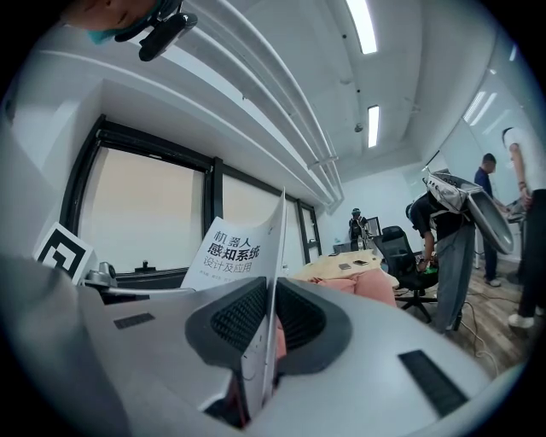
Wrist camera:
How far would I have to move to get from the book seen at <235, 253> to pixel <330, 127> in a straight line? 2.248 metres.
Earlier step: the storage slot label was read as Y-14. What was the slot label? Y-14
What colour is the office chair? Black
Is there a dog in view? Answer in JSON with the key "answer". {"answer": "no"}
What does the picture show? A fisheye view from a gripper holding a white booklet with Chinese text, in a bright room with windows, a table, an office chair and several people.
